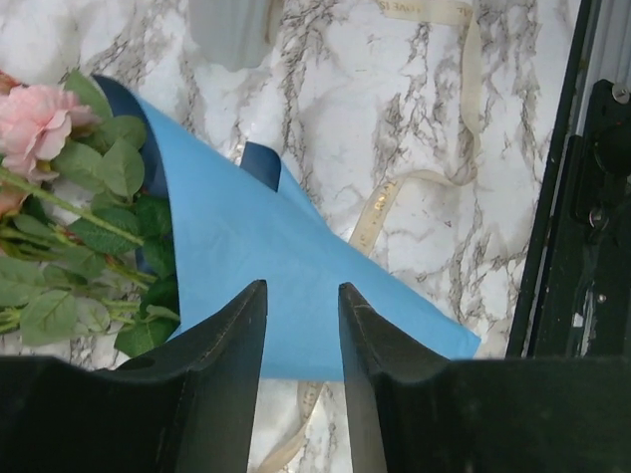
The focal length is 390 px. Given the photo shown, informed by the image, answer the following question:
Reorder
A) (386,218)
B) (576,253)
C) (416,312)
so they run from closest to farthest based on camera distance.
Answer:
(416,312) → (386,218) → (576,253)

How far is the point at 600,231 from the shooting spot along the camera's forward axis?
1.553ft

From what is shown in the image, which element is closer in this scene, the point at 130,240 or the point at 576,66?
the point at 130,240

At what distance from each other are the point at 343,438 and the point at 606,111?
1.713ft

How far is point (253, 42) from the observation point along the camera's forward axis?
33.9cm

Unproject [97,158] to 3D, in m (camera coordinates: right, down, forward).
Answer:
(-0.171, -0.061, 0.305)

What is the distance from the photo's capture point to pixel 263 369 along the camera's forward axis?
287mm

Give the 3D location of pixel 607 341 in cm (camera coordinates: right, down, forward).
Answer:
(35.2, 12.6, 46.1)

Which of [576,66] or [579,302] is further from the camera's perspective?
[576,66]

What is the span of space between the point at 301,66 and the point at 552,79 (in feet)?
1.089

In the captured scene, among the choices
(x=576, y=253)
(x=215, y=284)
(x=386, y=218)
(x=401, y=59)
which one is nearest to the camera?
(x=215, y=284)

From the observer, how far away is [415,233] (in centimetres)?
41.4

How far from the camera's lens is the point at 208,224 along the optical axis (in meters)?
0.254

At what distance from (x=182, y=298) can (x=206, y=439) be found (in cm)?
18.0

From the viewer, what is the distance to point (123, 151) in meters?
0.306

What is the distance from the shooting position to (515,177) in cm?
45.9

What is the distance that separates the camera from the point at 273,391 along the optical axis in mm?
355

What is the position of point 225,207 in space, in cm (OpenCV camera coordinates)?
(-6.1, -2.0, 26.8)

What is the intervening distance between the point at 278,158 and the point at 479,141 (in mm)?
245

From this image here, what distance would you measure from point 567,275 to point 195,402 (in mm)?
511

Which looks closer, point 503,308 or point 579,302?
point 503,308

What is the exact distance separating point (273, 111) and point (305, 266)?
7.05 inches

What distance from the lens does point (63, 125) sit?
0.277m
